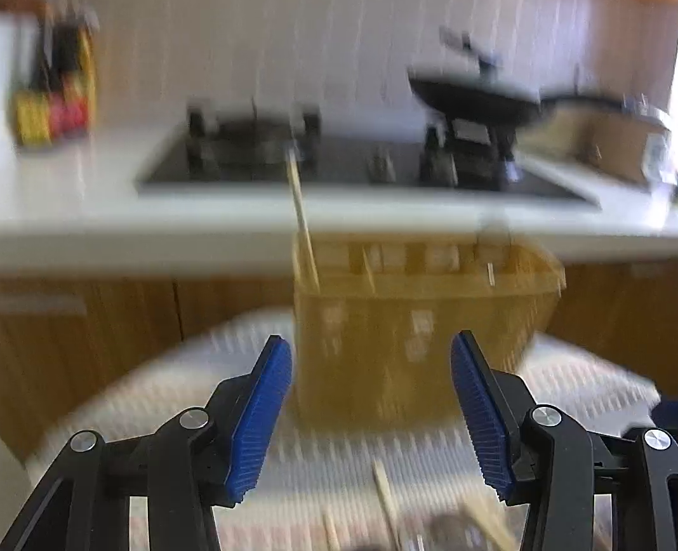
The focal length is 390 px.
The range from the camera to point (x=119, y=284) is 35.9 cm.
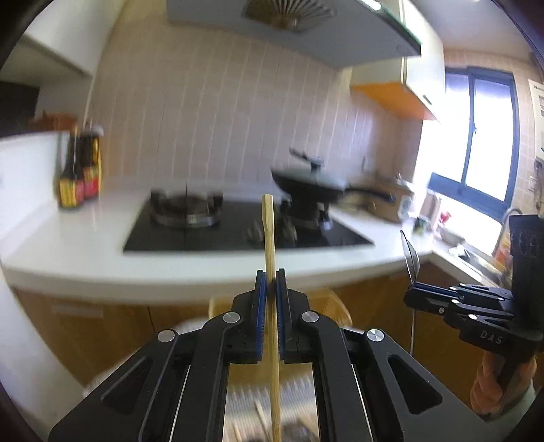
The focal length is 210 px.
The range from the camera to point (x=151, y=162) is 72.3 cm.
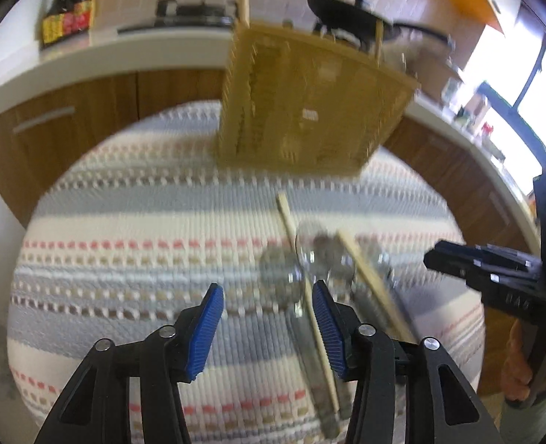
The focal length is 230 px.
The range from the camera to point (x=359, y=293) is 18.3 cm.
